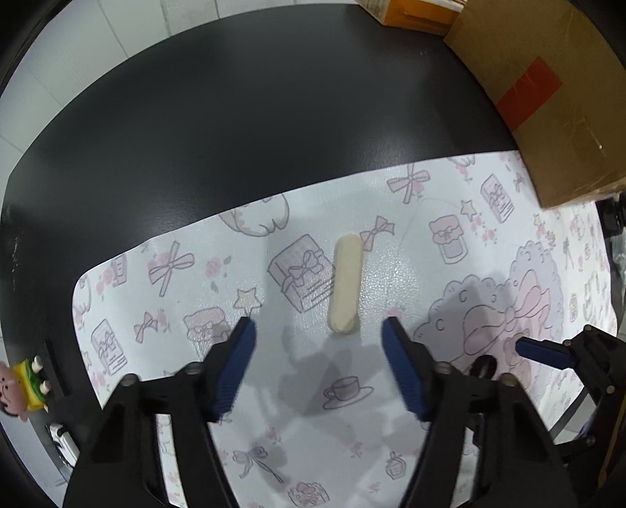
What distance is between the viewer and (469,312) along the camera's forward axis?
0.159 m

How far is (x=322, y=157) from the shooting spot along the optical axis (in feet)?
0.544

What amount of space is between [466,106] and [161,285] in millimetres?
336

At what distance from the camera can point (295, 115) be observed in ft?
0.557

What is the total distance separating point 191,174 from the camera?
157 mm

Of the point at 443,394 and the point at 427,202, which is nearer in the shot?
the point at 443,394

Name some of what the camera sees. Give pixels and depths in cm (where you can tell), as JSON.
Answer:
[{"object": "white mat", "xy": [391, 274], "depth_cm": 15.8}, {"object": "cardboard box", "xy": [547, 97]}, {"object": "cream stick", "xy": [344, 290], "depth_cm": 15.2}, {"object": "orange carton", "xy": [406, 15]}]

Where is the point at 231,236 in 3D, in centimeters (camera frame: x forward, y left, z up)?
(15.3, 5.9, 1.4)

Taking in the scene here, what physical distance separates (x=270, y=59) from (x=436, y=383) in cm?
28.5

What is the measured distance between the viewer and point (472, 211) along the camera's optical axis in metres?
0.171

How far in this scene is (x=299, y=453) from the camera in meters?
0.134

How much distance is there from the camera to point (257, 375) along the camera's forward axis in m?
0.142

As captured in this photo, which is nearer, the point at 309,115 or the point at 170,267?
the point at 170,267

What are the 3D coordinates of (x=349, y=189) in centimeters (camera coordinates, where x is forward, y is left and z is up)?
(16.4, -2.2, 4.8)

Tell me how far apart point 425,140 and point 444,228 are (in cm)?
8.0

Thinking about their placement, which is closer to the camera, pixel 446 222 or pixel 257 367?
pixel 257 367

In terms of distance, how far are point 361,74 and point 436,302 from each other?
0.713ft

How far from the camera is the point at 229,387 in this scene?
0.256 ft
